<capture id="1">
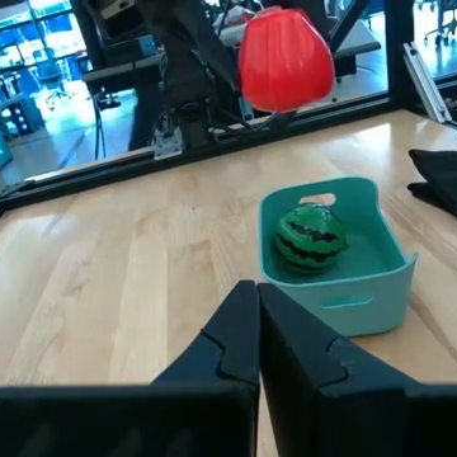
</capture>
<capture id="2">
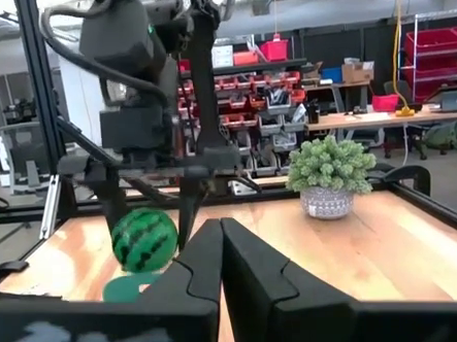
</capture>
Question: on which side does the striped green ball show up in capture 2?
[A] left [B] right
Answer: A

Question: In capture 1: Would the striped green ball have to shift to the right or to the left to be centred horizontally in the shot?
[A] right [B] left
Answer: B

